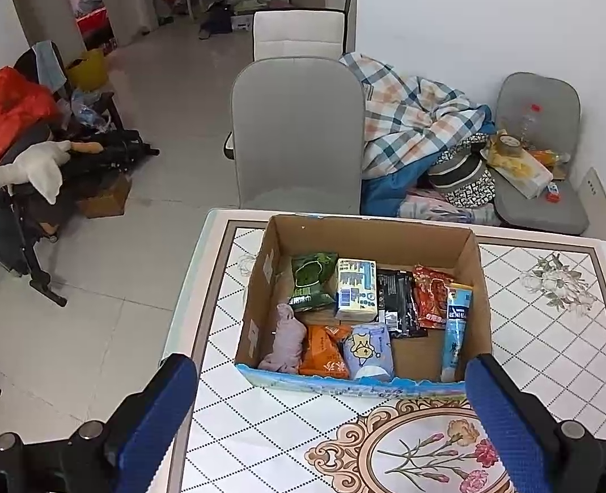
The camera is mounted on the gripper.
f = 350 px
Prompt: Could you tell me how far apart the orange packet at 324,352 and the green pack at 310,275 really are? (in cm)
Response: It comes to 12.8cm.

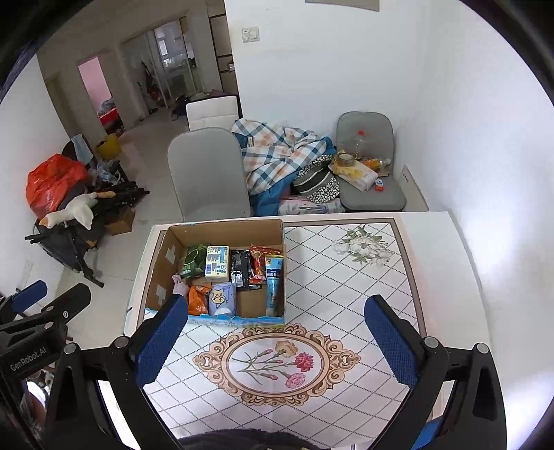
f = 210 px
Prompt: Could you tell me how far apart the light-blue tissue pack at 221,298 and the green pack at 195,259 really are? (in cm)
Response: It comes to 13.4cm.

